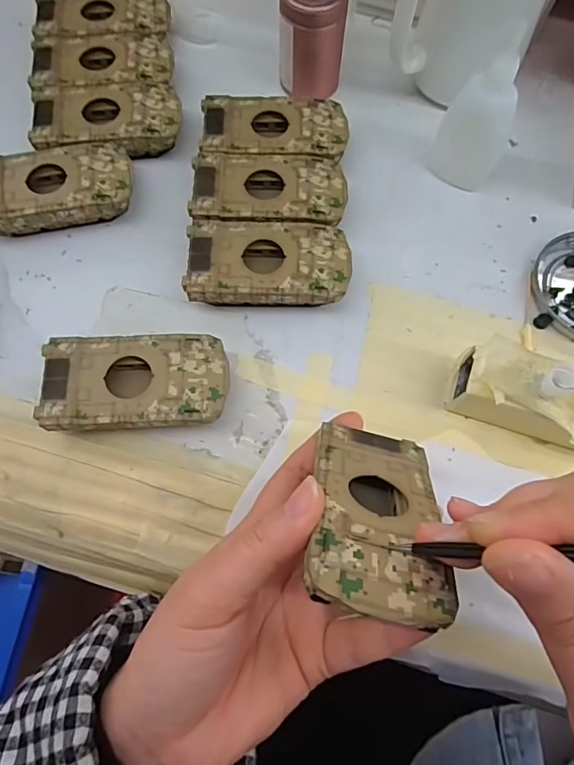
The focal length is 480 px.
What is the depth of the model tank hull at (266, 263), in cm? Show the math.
Endpoints: (187, 262), (352, 266)
True size ≈ 10.1 cm
Size in the image = sqrt((352 - 187)^2 + (266 - 262)^2) = 165 px
Distance from the camera = focal length * true size / size in the image = 480 * 10.1 / 165 = 29.4 cm
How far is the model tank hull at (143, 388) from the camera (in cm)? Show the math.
Endpoints: (40, 385), (229, 379)
True size ≈ 10.5 cm
Size in the image = sqrt((229 - 40)^2 + (385 - 379)^2) = 189 px
Distance from the camera = focal length * true size / size in the image = 480 * 10.5 / 189 = 26.7 cm
